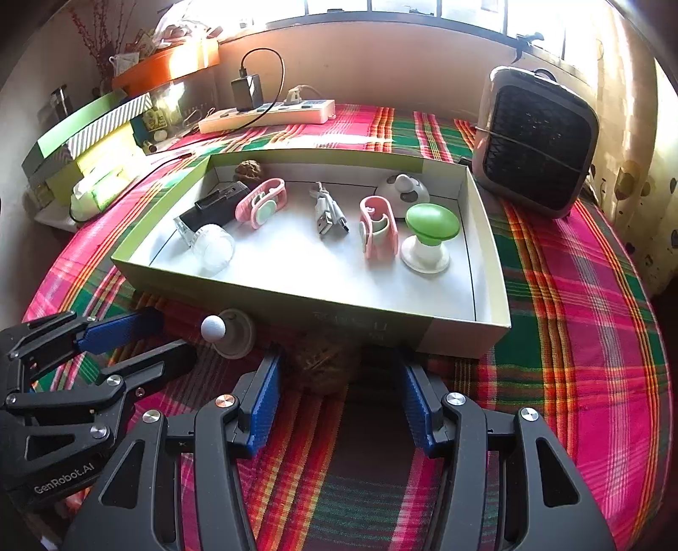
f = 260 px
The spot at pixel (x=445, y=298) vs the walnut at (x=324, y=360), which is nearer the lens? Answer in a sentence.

Of the spot at pixel (x=445, y=298) and the walnut at (x=324, y=360), the camera is closer to the walnut at (x=324, y=360).

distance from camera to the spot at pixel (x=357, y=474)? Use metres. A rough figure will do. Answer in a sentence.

In this image, the depth of the spot at pixel (x=357, y=474) is roughly 0.09 metres.

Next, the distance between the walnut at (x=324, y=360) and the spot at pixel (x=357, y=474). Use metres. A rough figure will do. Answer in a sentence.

Taking depth into account, the walnut at (x=324, y=360) and the spot at pixel (x=357, y=474) are 0.05 metres apart.

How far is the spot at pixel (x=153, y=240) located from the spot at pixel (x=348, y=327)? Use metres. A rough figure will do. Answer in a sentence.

The spot at pixel (x=153, y=240) and the spot at pixel (x=348, y=327) sit about 0.17 metres from each other.

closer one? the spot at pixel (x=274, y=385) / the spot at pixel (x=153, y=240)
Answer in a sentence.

The nearer to the camera, of the spot at pixel (x=274, y=385) and the spot at pixel (x=153, y=240), is the spot at pixel (x=274, y=385).

